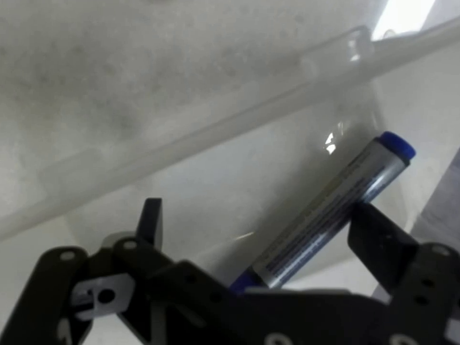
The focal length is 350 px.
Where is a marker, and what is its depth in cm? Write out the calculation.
Location: (381, 162)
Edge pixels: (308, 205), (336, 233)
Apparent size = sqrt((336 - 308)**2 + (233 - 205)**2) = 40 px
Real size ~ 1.8 cm
Depth = focal length * real size / apparent size = 350 * 1.8 / 40 = 15.8 cm
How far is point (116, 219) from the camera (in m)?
0.18
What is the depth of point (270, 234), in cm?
18.5
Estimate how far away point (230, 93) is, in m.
0.16
